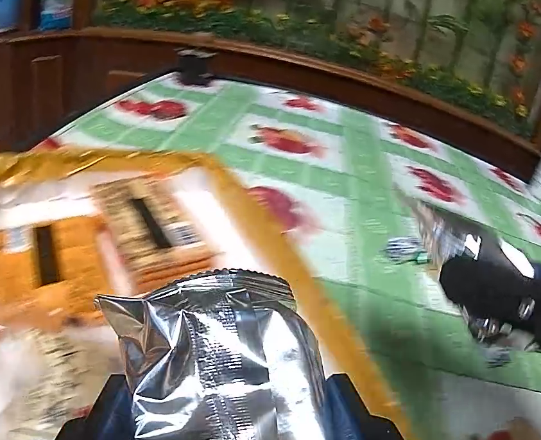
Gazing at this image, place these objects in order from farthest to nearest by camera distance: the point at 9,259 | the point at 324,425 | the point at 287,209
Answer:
the point at 287,209
the point at 9,259
the point at 324,425

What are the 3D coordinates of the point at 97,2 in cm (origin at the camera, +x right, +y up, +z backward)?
(-61.0, 84.5, -123.0)

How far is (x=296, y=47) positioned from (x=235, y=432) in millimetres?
1383

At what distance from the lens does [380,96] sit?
1.275 m

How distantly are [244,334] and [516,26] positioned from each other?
162.8cm

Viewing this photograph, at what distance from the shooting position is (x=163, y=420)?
0.091 metres

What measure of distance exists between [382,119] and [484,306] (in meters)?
0.638

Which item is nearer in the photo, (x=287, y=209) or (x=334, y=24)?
(x=287, y=209)

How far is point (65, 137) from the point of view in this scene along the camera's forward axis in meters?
0.361

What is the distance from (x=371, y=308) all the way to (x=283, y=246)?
0.264 feet

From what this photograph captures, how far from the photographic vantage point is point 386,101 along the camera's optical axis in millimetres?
1280

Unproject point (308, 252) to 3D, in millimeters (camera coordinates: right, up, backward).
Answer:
(29, -24, -297)

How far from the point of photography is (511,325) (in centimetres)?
11.7

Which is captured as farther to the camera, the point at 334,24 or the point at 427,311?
the point at 334,24

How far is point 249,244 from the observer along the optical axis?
0.269m

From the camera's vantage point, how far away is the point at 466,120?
1.272 m

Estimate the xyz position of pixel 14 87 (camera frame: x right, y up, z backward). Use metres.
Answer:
(-0.912, 0.527, -1.180)

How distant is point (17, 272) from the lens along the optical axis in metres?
0.182

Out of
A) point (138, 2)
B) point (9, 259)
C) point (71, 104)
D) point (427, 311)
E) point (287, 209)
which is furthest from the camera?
point (71, 104)

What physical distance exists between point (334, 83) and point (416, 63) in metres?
0.338

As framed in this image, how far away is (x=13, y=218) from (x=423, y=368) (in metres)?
0.298

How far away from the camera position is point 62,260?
199mm

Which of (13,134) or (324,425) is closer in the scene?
(324,425)
